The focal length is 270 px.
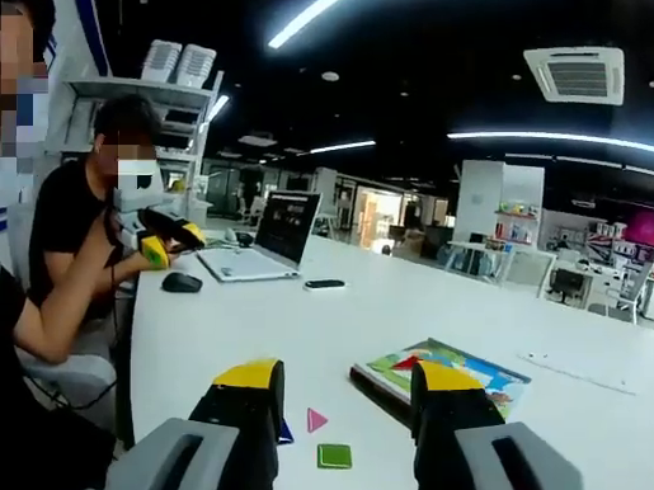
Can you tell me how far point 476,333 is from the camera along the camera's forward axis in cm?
50.3

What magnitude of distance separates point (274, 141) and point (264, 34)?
9.836ft

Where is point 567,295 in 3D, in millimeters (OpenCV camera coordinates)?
(3039, 675, 2359)

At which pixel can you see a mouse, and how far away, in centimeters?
[180, 282], 54.1 centimeters

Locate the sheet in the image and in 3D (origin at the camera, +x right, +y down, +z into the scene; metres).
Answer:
(483, 367), at (0.229, 0.186, 0.321)

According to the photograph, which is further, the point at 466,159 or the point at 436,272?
the point at 466,159

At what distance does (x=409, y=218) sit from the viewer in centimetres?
533.5

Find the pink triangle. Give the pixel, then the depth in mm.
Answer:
(315,419), 247 mm

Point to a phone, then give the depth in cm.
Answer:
[324, 284], 72.3 cm

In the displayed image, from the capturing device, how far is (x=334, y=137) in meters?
5.07

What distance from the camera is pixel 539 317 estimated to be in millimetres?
594

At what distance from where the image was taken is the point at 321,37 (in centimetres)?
219.5

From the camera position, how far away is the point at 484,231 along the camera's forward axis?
459.6cm

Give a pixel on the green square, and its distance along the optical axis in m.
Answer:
[334, 455], 0.198 m

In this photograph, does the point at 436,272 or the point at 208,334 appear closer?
the point at 208,334

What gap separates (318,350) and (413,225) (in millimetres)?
5319

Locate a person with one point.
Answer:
(84, 249)

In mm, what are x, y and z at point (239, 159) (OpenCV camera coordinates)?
(-1941, -1859, 5462)

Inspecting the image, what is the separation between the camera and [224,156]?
213.74 inches

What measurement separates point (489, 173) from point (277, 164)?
4415 millimetres

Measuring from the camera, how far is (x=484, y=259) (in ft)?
14.24

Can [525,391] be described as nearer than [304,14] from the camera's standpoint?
Yes

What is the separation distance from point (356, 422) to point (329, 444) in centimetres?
4.8
